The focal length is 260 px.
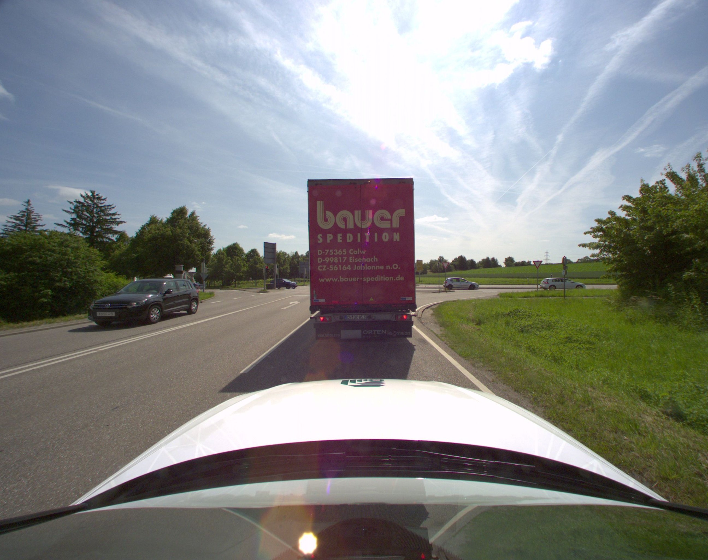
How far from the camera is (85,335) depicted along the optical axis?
758cm

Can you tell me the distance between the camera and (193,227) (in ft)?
100

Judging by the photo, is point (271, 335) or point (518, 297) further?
point (518, 297)

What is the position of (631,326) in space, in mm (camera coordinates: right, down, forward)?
(7595, 1331, 7388)

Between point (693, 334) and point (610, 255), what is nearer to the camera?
point (693, 334)

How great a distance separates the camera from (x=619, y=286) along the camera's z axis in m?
11.0

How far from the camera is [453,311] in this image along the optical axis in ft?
41.9

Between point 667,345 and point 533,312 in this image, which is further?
point 533,312

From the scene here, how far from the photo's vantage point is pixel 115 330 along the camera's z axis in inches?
326

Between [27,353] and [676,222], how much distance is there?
15828mm

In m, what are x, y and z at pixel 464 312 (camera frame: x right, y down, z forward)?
(5.31, 1.70, 13.28)

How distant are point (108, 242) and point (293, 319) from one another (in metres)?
55.3

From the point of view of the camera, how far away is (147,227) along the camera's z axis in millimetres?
29005

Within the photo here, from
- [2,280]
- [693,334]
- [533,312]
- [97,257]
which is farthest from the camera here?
[97,257]

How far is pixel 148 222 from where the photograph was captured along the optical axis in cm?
3251

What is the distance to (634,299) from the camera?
10.2m

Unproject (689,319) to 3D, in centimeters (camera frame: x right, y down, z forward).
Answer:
(882, 108, 706)

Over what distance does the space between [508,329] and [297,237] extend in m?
6.78

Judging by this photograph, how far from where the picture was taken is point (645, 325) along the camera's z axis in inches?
307

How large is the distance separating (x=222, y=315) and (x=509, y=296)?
20.7m

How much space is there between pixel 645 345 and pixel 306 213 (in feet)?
27.3

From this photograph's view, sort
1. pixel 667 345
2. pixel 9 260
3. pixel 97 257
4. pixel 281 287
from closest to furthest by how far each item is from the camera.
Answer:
pixel 667 345 < pixel 9 260 < pixel 97 257 < pixel 281 287

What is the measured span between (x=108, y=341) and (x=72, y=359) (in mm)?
1660
